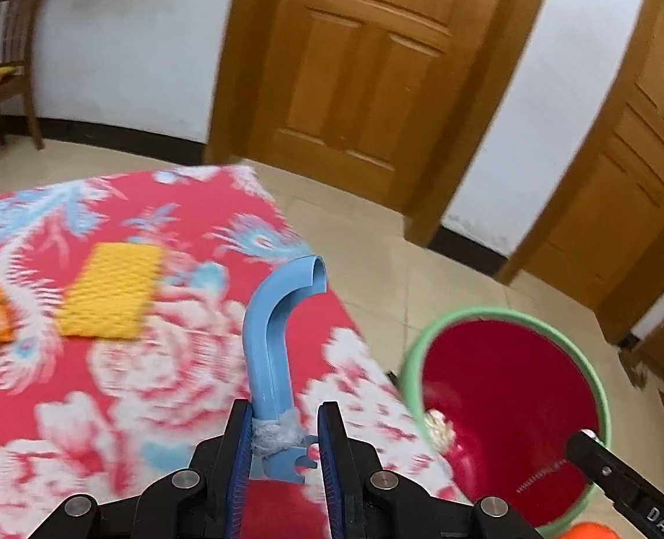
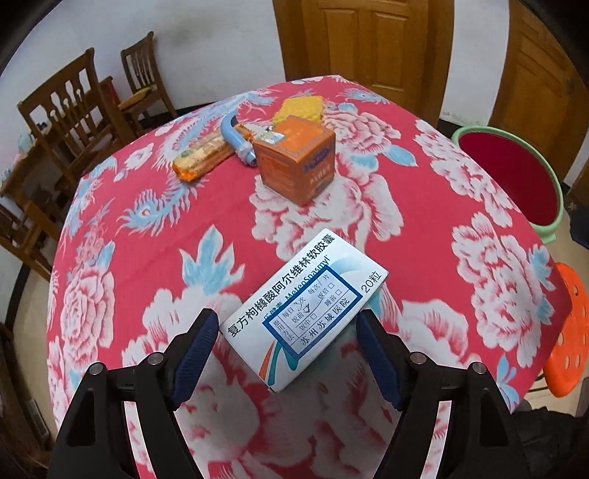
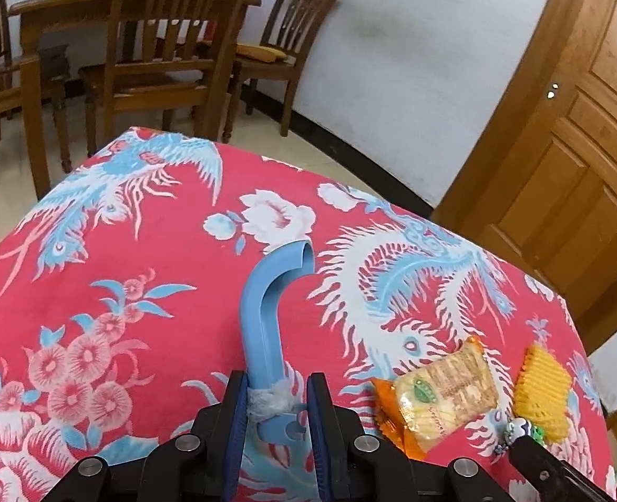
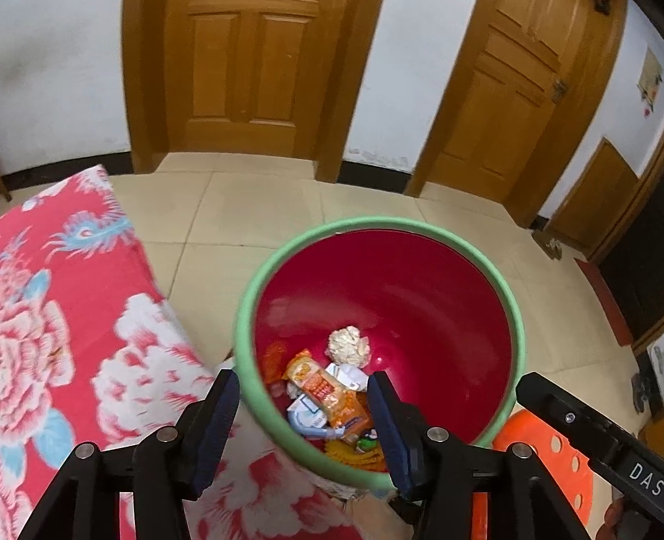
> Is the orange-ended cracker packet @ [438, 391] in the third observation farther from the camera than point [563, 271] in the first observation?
no
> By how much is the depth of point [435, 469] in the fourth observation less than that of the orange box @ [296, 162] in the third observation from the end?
73mm
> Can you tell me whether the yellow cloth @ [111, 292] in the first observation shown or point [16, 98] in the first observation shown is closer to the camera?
the yellow cloth @ [111, 292] in the first observation shown
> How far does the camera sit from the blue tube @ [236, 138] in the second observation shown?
about 199mm
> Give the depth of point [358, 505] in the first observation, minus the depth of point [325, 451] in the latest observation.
-253mm
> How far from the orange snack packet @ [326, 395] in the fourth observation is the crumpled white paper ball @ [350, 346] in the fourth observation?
about 94mm
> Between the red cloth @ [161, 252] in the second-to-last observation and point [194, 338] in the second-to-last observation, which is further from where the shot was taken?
the red cloth @ [161, 252] in the second-to-last observation
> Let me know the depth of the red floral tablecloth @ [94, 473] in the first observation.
about 129mm
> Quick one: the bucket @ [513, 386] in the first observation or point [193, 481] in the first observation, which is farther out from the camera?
the bucket @ [513, 386] in the first observation
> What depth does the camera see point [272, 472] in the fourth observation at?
about 119mm
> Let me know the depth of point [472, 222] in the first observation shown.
about 1373mm
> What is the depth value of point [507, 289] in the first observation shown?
about 1485mm
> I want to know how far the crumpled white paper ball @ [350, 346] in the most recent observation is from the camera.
about 422mm
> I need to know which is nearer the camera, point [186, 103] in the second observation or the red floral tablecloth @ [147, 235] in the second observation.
the red floral tablecloth @ [147, 235] in the second observation
